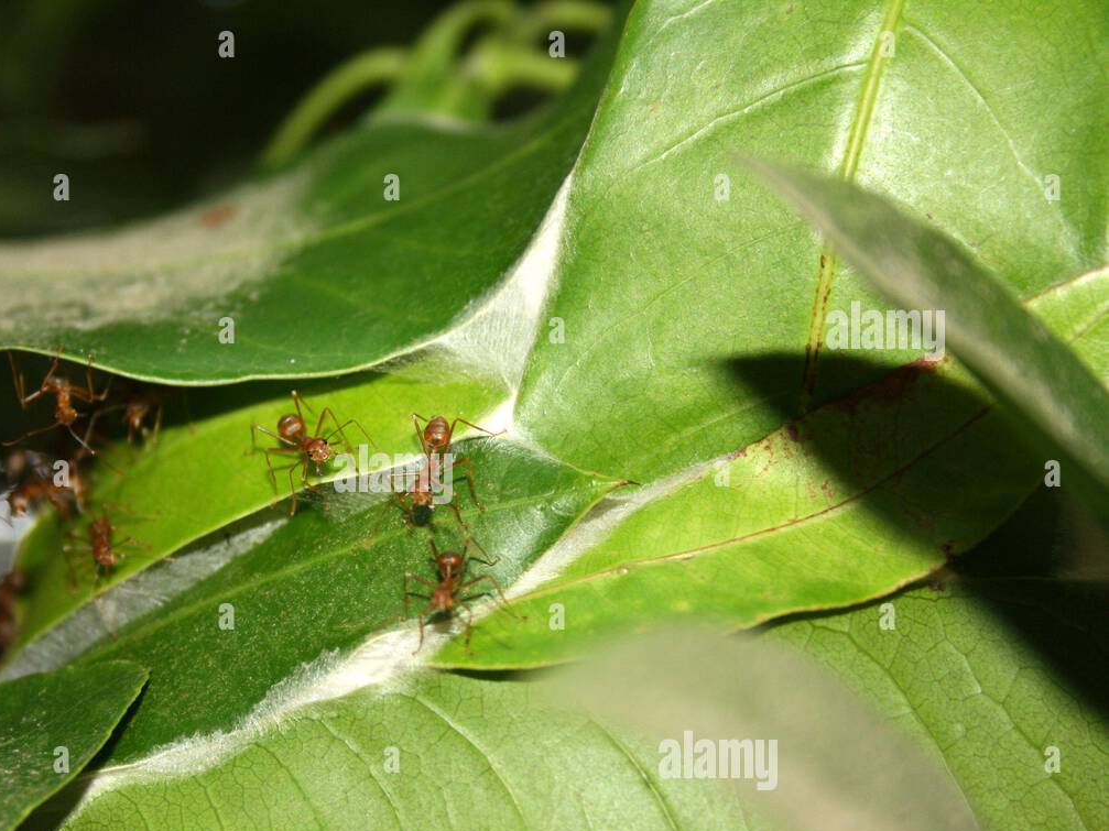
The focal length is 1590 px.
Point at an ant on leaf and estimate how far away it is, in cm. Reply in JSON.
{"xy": [306, 444], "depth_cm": 16.1}
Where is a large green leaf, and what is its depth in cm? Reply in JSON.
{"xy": [511, 810], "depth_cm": 15.1}
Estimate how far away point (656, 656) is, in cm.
14.6
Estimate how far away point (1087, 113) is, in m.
0.148
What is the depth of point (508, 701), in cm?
15.3
